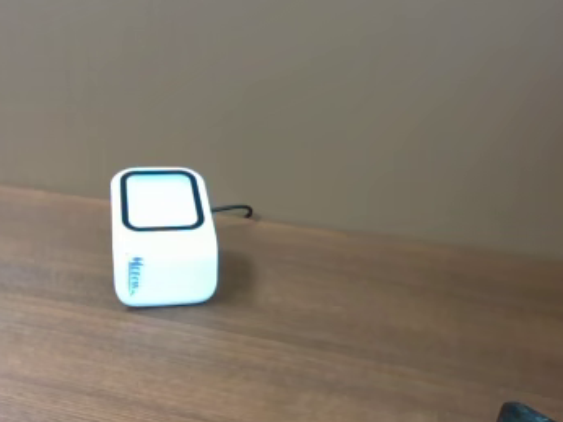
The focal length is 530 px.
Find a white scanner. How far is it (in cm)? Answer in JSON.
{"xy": [165, 235], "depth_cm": 44.9}
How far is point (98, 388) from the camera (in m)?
0.366
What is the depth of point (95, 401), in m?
0.354
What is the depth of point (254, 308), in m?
0.466
